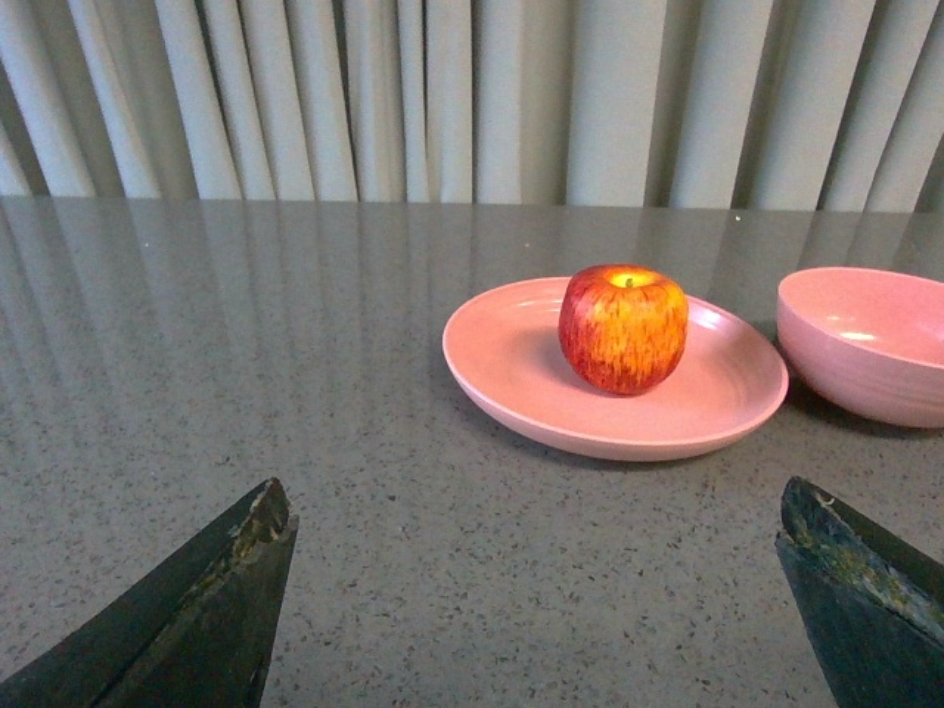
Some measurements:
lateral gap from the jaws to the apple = Right: 70 millimeters.
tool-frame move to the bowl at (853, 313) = Right: 241 millimeters, down: 94 millimeters, forward: 269 millimeters.
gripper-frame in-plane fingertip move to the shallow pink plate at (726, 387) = Right: 138 millimeters, down: 112 millimeters.
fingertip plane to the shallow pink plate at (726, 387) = 208 millimeters.
